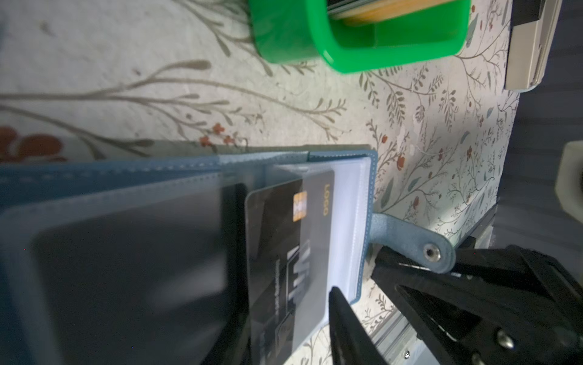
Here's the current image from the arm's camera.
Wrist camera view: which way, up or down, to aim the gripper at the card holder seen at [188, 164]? Move the hand up.
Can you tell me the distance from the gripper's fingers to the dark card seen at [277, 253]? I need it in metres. About 0.026 m straight-line.
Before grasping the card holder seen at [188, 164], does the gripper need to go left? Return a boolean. true
